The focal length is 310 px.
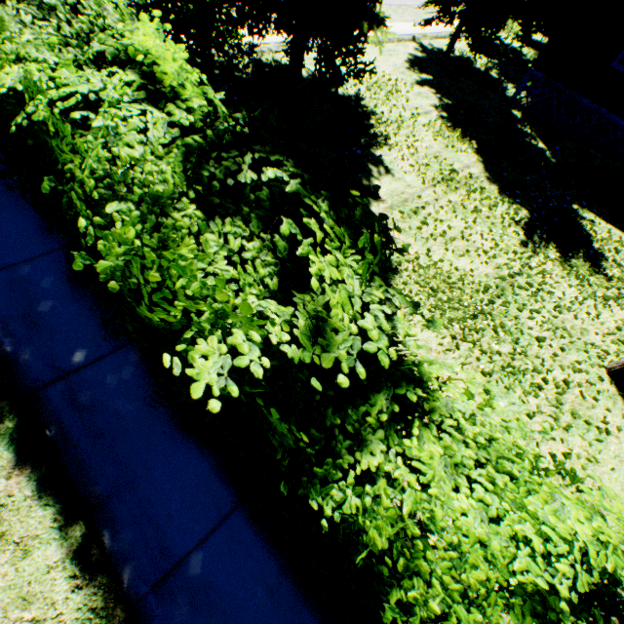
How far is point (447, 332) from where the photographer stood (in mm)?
5023

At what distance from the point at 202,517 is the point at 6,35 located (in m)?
4.49

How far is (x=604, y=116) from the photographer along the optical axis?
33.7ft

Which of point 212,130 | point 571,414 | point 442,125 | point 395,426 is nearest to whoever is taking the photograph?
point 395,426

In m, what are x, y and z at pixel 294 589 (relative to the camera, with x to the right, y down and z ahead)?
(-0.16, 2.55, 2.86)

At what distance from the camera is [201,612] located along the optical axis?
2.65 meters

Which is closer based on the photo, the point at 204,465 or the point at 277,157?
the point at 277,157

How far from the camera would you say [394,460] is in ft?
5.97

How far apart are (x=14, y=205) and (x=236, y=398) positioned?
423 cm

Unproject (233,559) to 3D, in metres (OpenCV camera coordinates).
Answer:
(-0.73, 2.28, 2.88)

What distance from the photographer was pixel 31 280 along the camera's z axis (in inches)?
153

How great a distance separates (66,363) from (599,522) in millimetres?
4667

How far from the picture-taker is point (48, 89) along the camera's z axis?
2.53m

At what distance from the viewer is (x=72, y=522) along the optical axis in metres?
2.77

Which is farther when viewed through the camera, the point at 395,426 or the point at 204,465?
the point at 204,465

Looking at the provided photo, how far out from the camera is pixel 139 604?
2600mm

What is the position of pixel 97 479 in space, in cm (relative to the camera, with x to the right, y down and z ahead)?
(-205, 160, 298)

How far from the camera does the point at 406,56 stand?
39.3ft

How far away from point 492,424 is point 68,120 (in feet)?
12.8

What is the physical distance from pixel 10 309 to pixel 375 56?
13.3 m

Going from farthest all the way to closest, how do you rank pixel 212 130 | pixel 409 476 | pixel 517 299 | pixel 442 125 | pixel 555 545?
pixel 442 125, pixel 517 299, pixel 212 130, pixel 555 545, pixel 409 476

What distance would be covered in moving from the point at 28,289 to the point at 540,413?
7094mm

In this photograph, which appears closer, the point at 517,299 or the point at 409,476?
the point at 409,476
